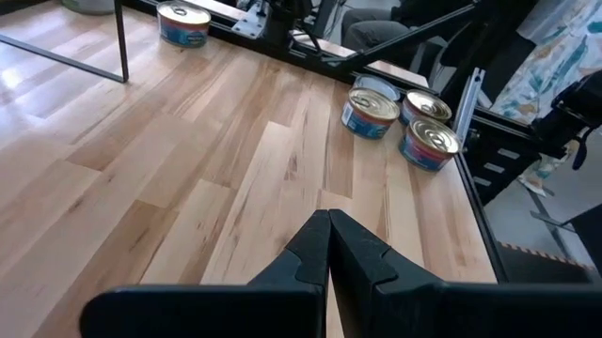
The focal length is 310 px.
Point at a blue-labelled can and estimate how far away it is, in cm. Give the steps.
Location: (371, 112)
Opposite edges: (346, 102), (390, 124)
Size in pixels = sqrt((390 - 346)**2 + (124 - 102)**2) = 49 px
True size ~ 7.6 cm
Depth = focal length * true size / size in pixels = 310 * 7.6 / 49 = 48.1 cm
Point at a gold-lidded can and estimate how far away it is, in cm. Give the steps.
Location: (429, 145)
Opposite edges: (405, 132), (453, 156)
Size in pixels = sqrt((453 - 405)**2 + (156 - 132)**2) = 54 px
True size ~ 7.6 cm
Depth = focal length * true size / size in pixels = 310 * 7.6 / 54 = 43.6 cm
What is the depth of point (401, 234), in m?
0.36
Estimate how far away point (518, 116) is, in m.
2.59
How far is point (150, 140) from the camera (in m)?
0.35
